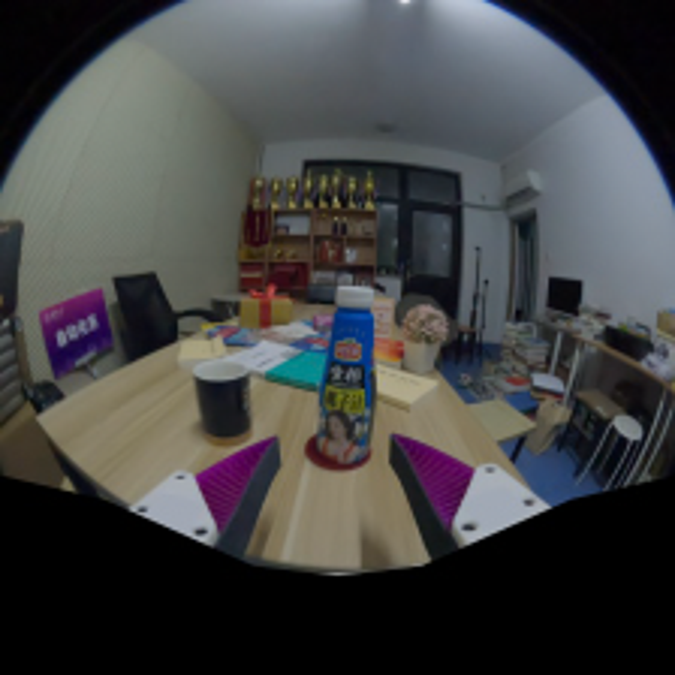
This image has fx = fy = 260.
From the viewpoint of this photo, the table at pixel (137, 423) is 0.31 meters away.
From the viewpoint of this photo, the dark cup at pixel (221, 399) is 0.31 meters away.
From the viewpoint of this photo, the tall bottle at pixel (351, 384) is 0.29 meters away.
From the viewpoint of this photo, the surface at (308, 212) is 3.35 meters away.
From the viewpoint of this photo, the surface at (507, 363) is 2.20 meters away.
